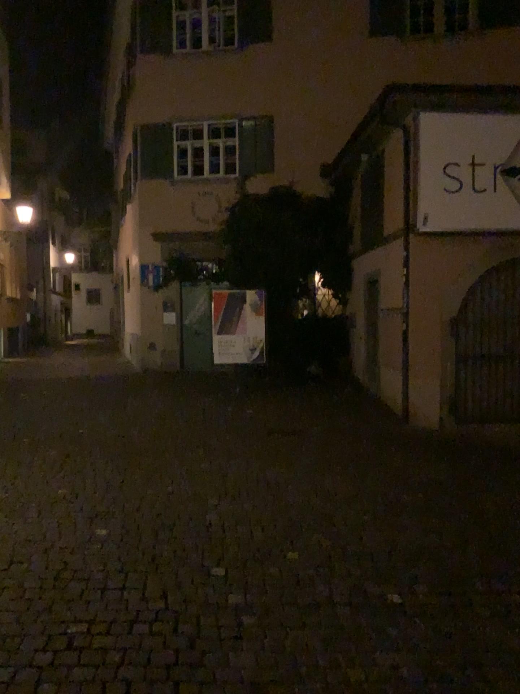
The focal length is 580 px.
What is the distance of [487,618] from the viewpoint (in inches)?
124

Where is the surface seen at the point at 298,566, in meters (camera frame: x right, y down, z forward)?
(0.24, 1.42, 3.61)

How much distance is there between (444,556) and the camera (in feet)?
12.8

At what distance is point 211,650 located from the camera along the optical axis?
2.68 m

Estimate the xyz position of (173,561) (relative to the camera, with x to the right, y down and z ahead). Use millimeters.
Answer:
(-530, 1372, 3566)

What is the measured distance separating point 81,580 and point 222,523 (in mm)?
1239

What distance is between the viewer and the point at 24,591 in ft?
10.1

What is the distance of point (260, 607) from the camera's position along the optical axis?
3098mm

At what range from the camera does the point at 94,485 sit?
484 cm

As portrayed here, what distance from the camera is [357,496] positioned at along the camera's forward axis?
16.3ft

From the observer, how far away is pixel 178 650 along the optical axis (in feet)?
8.71

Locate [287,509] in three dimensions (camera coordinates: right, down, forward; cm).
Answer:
(22, 135, 458)

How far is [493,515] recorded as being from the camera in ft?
15.2

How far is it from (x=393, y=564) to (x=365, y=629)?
0.85 meters
